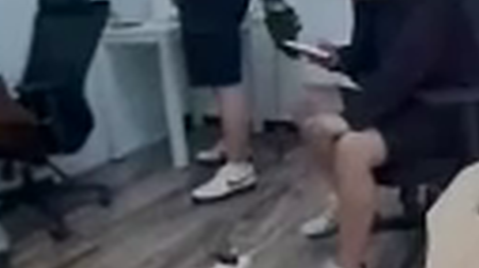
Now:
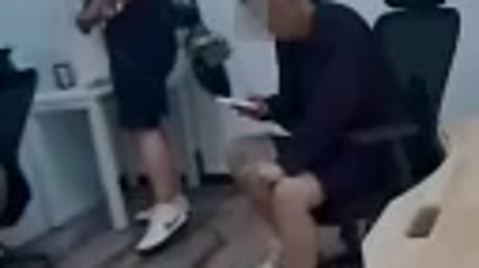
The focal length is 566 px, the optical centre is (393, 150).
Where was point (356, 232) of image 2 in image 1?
[417, 196]
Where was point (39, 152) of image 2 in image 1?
[106, 83]
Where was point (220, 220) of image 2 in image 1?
[282, 173]
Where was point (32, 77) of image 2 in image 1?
[104, 8]
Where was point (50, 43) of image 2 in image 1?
out of view
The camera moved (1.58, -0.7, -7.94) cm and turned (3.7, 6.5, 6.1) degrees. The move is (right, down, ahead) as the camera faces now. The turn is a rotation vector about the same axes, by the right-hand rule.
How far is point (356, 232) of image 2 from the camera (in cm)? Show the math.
Match in image 1: (417, 196)
Lens distortion: small
Corrected for the turn = (417, 196) rotated by (-3.7, -6.5, -6.1) degrees = (360, 234)
Parallax in x = 360 - 356 = 4 px, too small to triangulate
Estimated depth ≈ 204.2 cm
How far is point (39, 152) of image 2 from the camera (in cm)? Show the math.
Match in image 1: (106, 83)
Lens distortion: too large to triangulate
Estimated depth ≈ 291.4 cm
